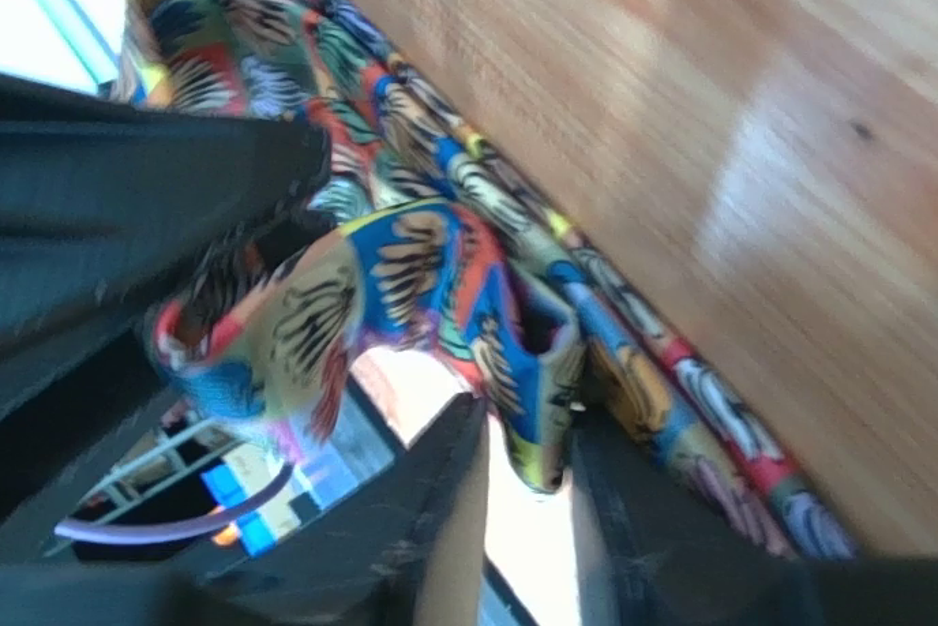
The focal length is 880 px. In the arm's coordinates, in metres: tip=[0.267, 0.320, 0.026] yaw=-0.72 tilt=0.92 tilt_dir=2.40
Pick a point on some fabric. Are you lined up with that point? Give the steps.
Fabric: pixel (451, 269)
Spot straight below the gripper: (582, 374)
Offset right in the picture: about -0.012 m
Offset up in the picture: about 0.026 m
Picture right, in the arm's axes = (cos(yaw), sin(yaw)) = (cos(-0.72), sin(-0.72)) = (0.752, -0.659)
Picture up, in the arm's axes = (-sin(yaw), cos(yaw)) = (0.659, 0.752)
Move = offset right * picture right + offset up * picture up = -0.012 * (0.752, -0.659) + 0.026 * (0.659, 0.752) = (0.008, 0.027) m
Goal = tip + move = (0.267, 0.320) + (0.008, 0.027) = (0.275, 0.347) m
Distance to move = sqrt(0.008^2 + 0.027^2) = 0.028 m
Lined up (within 0.02 m)? 0.028 >= 0.02, so no
